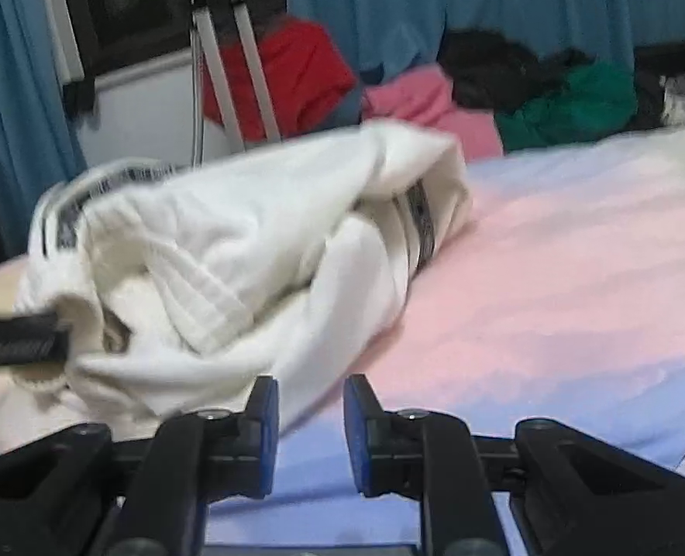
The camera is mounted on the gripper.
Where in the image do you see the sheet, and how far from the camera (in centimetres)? [608, 276], 35.4cm
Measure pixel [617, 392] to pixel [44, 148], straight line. Around 186.2cm.
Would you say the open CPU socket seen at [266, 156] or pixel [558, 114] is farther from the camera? Open CPU socket not visible.
